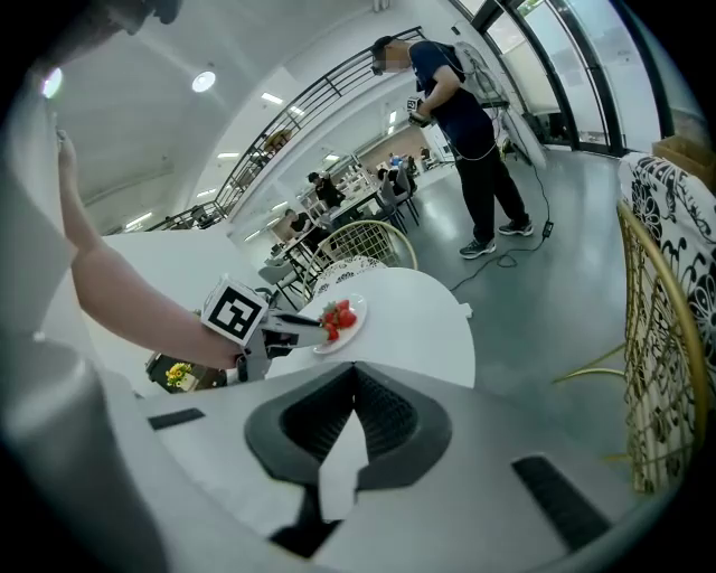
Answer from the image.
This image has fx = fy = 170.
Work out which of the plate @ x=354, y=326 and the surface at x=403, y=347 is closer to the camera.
The nearer one is the surface at x=403, y=347.
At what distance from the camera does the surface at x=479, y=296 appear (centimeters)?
93.4 centimeters, roughly.
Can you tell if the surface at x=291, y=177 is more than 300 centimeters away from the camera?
Yes.
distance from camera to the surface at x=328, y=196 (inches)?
It's 109.0 inches away.
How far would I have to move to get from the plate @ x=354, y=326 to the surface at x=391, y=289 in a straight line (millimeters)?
About 107 millimeters apart.
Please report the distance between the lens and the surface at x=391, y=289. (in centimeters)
I'd say 34.1 centimeters.
